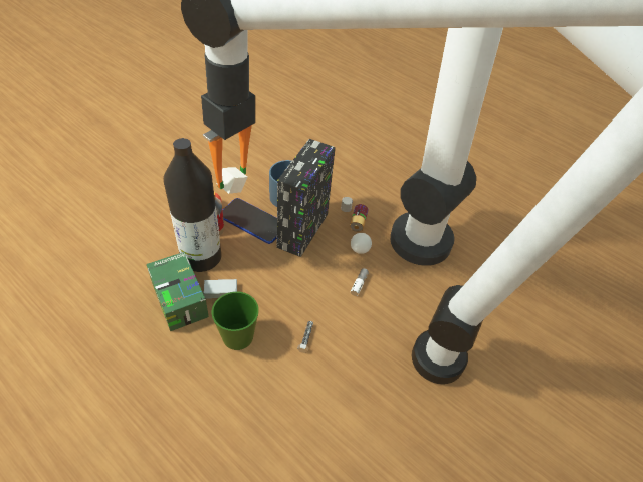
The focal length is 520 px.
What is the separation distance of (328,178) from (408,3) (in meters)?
0.59

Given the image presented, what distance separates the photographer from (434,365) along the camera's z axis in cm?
95.6

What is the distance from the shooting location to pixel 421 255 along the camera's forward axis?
1.13 metres

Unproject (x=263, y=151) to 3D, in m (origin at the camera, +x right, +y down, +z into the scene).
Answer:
(-0.153, -0.239, 1.371)

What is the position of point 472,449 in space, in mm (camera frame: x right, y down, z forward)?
(262, 361, 894)

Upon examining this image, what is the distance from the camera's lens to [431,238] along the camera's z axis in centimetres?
112.6

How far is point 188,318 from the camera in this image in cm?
99.9

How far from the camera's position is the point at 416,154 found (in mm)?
1407

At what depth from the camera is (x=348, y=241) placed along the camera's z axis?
118.5 centimetres

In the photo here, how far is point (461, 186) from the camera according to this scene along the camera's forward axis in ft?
3.37

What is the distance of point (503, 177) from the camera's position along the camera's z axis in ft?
4.49

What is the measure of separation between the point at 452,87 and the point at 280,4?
0.37 meters

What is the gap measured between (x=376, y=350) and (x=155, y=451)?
1.418 feet

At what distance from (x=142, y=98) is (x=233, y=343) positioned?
872 millimetres

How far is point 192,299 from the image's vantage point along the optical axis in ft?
3.21

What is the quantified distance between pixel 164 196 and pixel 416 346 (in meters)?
0.69

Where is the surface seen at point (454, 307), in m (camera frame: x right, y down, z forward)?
(0.218, 0.109, 0.843)
